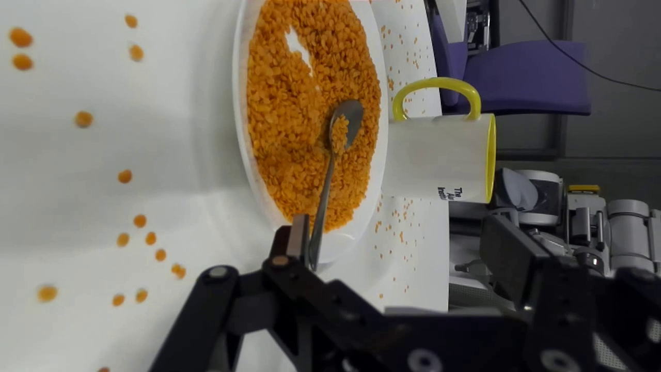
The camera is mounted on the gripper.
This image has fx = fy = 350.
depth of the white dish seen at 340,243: 23 centimetres
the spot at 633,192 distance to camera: 208 centimetres
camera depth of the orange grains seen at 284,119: 18 centimetres
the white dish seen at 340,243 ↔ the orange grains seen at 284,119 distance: 9 centimetres
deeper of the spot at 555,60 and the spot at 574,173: the spot at 574,173
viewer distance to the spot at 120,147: 12 centimetres
